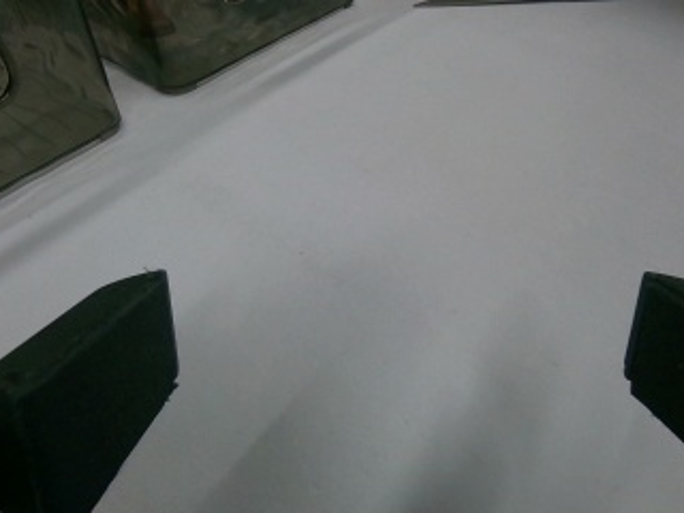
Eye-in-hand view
How far apart are the spot at pixel 411,362 and the spot at pixel 394,293 in real space, point to point?
=> 2.5 cm.
How far apart are the spot at pixel 605,90 and the spot at pixel 381,97 in real space, point to point?
=> 12.7 cm.
How far apart are the spot at pixel 30,169 and the spot at pixel 131,370 in real space, point to point?
=> 14.1 cm.
Need depth of the spot at pixel 605,90 from the camera.
=> 24.8 cm.
